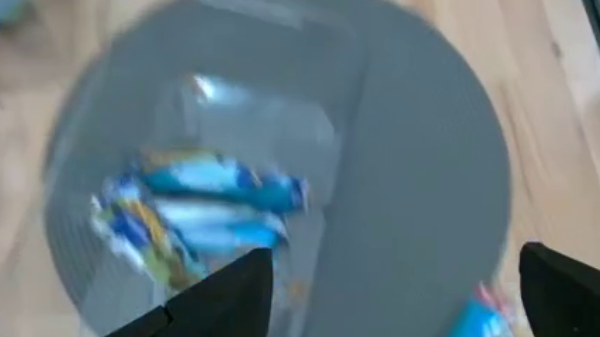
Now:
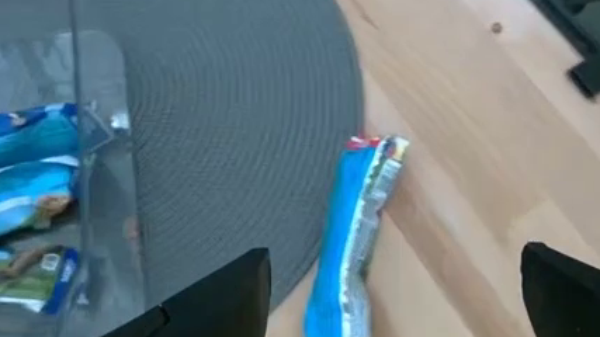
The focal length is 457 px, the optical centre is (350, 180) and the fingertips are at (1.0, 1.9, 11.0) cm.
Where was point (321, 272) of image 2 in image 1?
out of view
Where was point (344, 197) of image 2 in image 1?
out of view
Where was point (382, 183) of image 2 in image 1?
out of view
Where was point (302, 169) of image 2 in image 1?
[435, 294]
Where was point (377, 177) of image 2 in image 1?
out of view
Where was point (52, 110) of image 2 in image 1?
[283, 183]
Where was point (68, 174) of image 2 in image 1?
[273, 235]
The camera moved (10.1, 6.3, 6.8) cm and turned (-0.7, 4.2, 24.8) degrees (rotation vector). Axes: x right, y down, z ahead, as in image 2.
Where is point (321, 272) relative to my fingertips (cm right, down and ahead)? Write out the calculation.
Same point in image 1: out of view, so can't triangulate
Depth by eye ≈ 24.5 cm
Right of the camera = (x − centre x) × depth / focal length = (321 − 350) × 24.5 / 457 = -1.6 cm
Down from the camera = (y − centre y) × depth / focal length = (272 − 180) × 24.5 / 457 = 4.9 cm
Offset = (right, down, depth) − fingertips = (-1.6, 4.9, 24.5) − (1.0, 1.9, 11.0) = (-2.6, 3.0, 13.5) cm
Is that point where the fingertips would close? no
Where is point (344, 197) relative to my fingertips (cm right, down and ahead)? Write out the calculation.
Same point in image 1: out of view, so can't triangulate
Depth by eye ≈ 26.2 cm
Right of the camera = (x − centre x) × depth / focal length = (344 − 350) × 26.2 / 457 = -0.3 cm
Down from the camera = (y − centre y) × depth / focal length = (197 − 180) × 26.2 / 457 = 1.0 cm
Offset = (right, down, depth) − fingertips = (-0.3, 1.0, 26.2) − (1.0, 1.9, 11.0) = (-1.3, -0.9, 15.2) cm
Is that point where the fingertips would close? no
